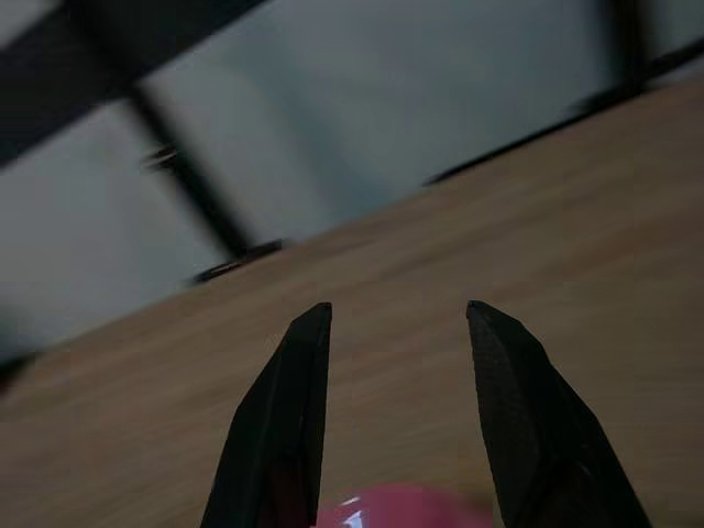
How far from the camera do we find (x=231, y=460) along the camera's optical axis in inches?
2.58

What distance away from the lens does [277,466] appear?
6.2 cm

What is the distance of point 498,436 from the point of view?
8.2cm

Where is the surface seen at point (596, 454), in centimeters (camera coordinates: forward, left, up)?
(6.4, -3.6, -2.9)

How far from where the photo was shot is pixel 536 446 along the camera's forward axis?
66 mm

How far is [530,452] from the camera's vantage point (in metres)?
0.07

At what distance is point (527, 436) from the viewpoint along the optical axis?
0.227 feet

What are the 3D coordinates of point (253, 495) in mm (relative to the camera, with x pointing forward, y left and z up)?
(59, 13, -32)

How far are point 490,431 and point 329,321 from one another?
0.04 metres

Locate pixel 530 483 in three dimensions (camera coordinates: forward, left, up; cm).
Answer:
(6.8, -2.8, -3.5)

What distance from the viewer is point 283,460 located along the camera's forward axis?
63 mm

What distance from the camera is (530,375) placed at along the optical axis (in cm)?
7.6

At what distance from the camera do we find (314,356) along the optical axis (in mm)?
80
